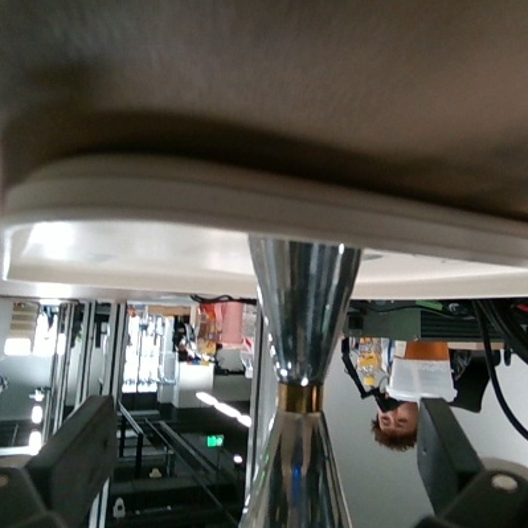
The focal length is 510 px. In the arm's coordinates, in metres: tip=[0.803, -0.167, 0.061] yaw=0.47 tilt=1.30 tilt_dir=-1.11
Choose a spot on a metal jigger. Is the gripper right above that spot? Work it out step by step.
Metal jigger: pixel (297, 502)
Where the gripper would land: (267, 427)
Error right in the image ~ 0.010 m
Error up in the image ~ 0.015 m (measured in the arm's xy plane; from this camera angle, the point appears below the landing spot)
Image right, in the arm's axes = (cos(yaw), sin(yaw)) = (cos(0.47), sin(0.47)) = (0.892, 0.453)
Image up, in the arm's axes = (-sin(yaw), cos(yaw)) = (-0.453, 0.892)
Move = error right * image right + error up * image up = 0.010 * (0.892, 0.453) + 0.015 * (-0.453, 0.892) = (0.002, 0.018) m
Target = tip + move = (0.803, -0.167) + (0.002, 0.018) = (0.805, -0.149) m
Length of the move = sqrt(0.002**2 + 0.018**2) = 0.018 m
Lined up (within 0.02 m)? 0.018 < 0.02, so yes
